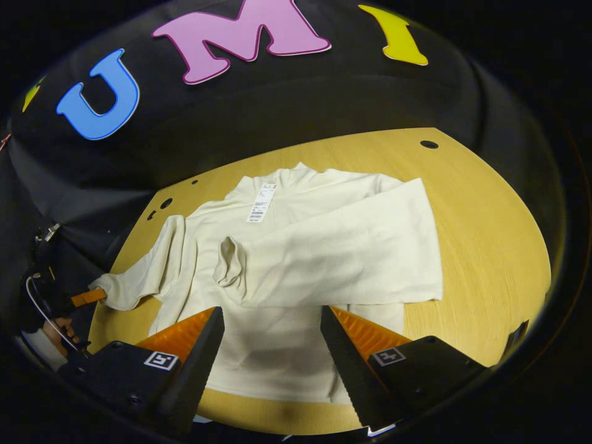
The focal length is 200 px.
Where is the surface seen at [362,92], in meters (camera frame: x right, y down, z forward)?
(0.200, -0.398, 0.410)

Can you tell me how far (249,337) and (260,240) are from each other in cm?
17.5

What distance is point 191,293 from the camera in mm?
277

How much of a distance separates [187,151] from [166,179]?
17.6 cm

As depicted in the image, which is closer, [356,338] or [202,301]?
[356,338]

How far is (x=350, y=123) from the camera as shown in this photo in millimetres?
516

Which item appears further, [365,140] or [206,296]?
[365,140]

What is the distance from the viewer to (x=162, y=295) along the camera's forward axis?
0.286 metres

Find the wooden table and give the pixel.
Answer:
[477,235]

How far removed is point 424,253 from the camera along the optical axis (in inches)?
8.61

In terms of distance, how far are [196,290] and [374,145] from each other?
1.877 ft

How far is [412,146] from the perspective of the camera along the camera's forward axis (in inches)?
17.40

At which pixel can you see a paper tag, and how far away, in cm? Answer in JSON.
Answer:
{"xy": [261, 202], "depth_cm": 40.2}

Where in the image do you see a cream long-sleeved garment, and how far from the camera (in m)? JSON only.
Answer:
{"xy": [279, 271], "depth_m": 0.270}

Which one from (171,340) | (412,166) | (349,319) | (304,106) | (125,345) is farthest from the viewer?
(304,106)

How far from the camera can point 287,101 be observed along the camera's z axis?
1.416 ft

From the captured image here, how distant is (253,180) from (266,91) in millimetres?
273

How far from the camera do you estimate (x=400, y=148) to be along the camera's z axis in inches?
17.45

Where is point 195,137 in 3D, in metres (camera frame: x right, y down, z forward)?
(-0.289, -0.294, 0.486)

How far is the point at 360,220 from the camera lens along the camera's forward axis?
0.290m
